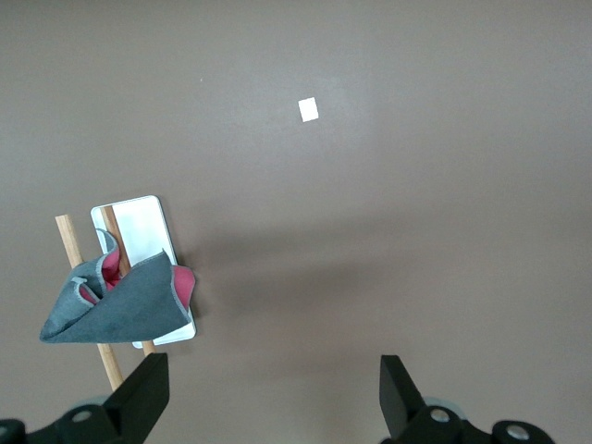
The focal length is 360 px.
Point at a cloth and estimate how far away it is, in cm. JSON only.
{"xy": [104, 307], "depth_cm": 40.7}
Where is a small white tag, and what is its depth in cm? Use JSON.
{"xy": [309, 111], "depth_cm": 53.3}
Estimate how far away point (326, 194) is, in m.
0.56
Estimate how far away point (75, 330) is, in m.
0.39
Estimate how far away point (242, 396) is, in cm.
62.0
